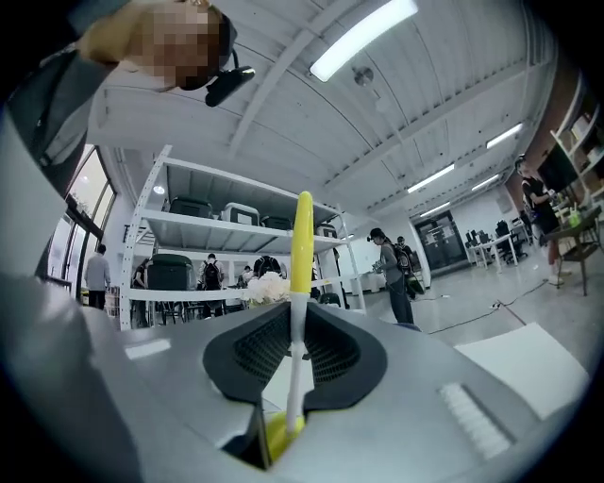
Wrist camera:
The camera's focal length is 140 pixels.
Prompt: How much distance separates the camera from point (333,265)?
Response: 200.3 centimetres.

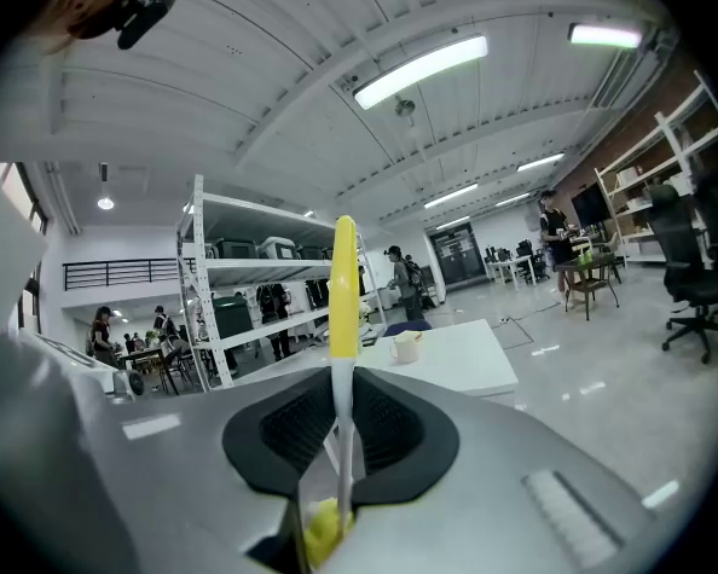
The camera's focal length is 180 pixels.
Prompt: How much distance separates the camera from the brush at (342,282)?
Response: 8.9 centimetres.

